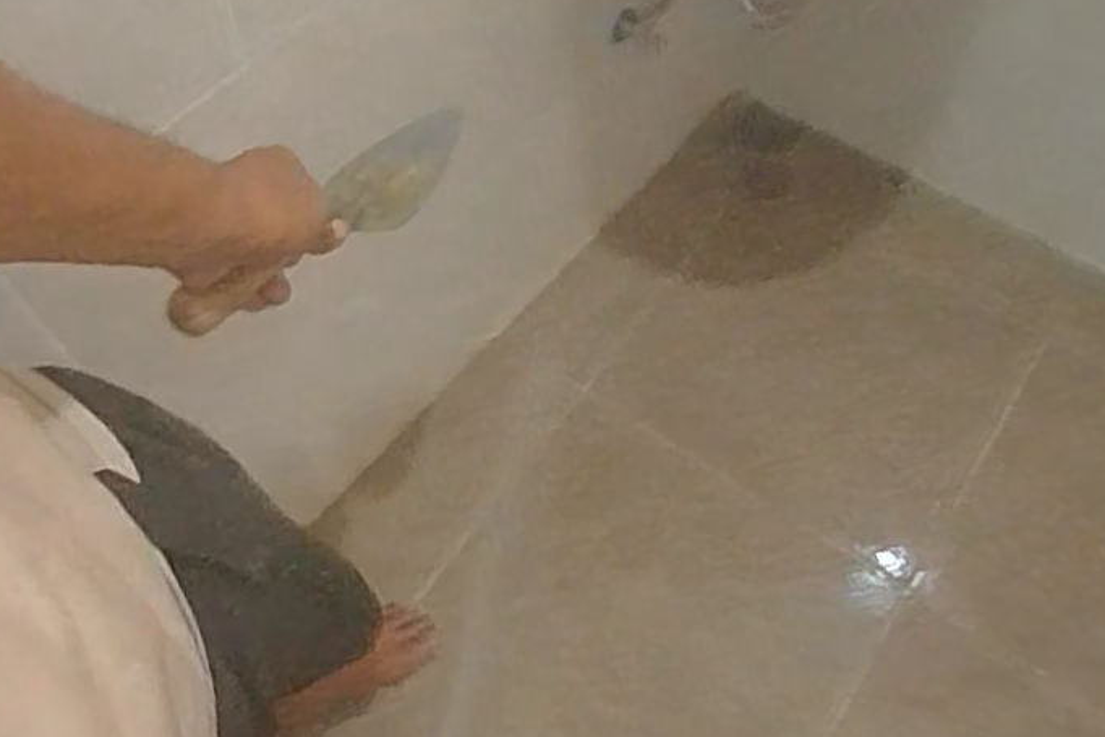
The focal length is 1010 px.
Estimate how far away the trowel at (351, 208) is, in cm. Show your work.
Edges: (168, 317), (461, 128)
Real span: about 22.9 cm
Span in pixels = sqrt((461 - 168)^2 + (317 - 128)^2) = 349 px
Depth = focal length * real span / span in pixels = 1010 * 22.9 / 349 = 66.3 cm
